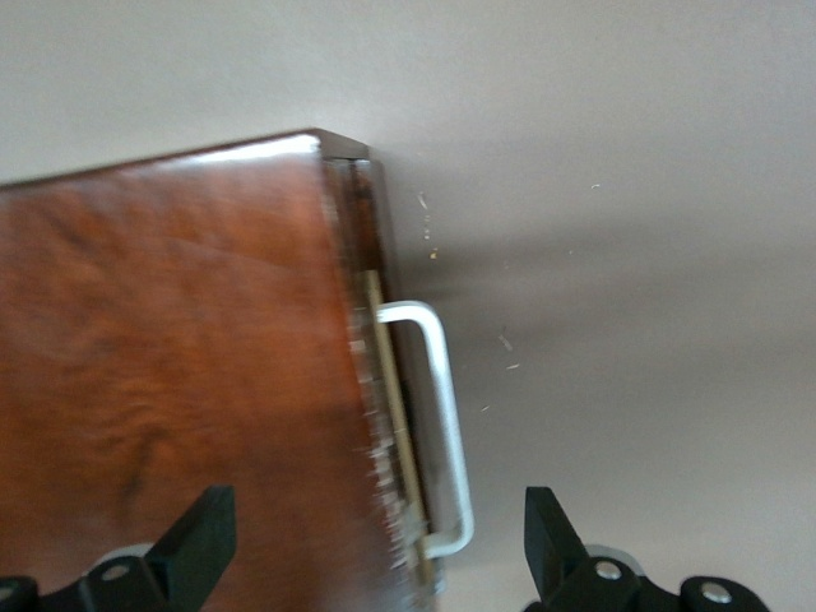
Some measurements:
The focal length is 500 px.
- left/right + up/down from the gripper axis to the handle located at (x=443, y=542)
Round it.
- 3 cm to the right, 10 cm down
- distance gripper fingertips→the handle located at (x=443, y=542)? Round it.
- 18 cm
